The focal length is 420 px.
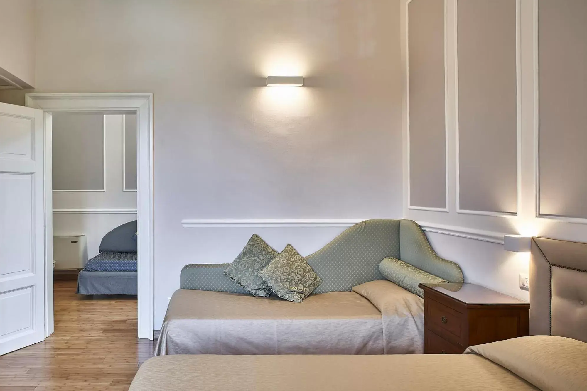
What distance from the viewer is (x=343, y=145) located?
12.6ft

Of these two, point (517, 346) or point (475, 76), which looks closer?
point (517, 346)

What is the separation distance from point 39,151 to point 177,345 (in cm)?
224

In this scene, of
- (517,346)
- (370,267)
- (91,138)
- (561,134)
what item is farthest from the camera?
(91,138)

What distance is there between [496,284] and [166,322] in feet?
6.84

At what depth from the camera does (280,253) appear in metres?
3.63

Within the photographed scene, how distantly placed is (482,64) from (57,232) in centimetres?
621

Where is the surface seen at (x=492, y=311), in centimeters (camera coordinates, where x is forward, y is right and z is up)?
(215, 102, -60)

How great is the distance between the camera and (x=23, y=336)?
139 inches

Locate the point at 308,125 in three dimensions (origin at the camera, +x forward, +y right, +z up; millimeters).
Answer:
(3819, 138, 635)

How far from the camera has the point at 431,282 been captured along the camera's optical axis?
2.79 m

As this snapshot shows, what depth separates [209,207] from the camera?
149 inches

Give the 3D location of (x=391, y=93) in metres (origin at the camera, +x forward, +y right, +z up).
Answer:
(3.85, 0.90, 0.93)

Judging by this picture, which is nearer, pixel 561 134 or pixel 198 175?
pixel 561 134

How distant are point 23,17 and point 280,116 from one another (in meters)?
2.29

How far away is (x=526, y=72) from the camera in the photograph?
86.6 inches

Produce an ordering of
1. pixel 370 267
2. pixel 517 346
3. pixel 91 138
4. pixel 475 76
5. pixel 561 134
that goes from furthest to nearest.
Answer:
pixel 91 138
pixel 370 267
pixel 475 76
pixel 561 134
pixel 517 346

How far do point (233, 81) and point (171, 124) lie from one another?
68cm

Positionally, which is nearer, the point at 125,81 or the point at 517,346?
the point at 517,346

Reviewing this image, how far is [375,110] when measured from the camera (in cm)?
385

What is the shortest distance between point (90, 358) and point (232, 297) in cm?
122

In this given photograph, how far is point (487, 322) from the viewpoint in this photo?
7.03 ft

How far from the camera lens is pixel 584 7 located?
184cm
